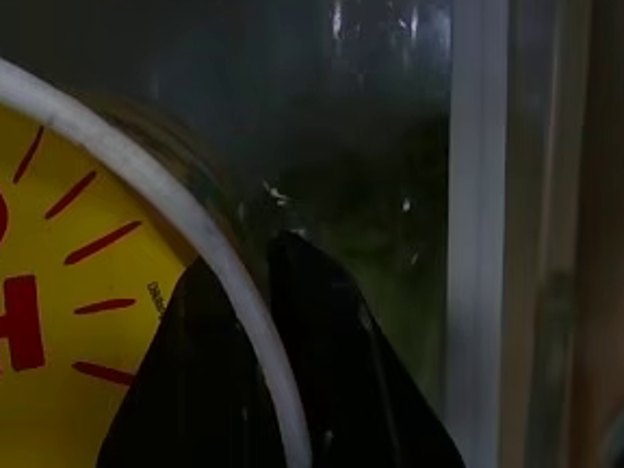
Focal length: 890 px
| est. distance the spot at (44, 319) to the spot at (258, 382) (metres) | 0.04 |
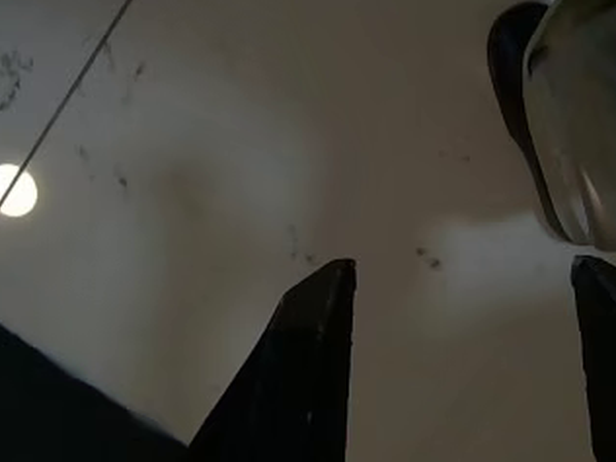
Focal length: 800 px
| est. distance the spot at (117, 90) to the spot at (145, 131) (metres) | 0.04 |
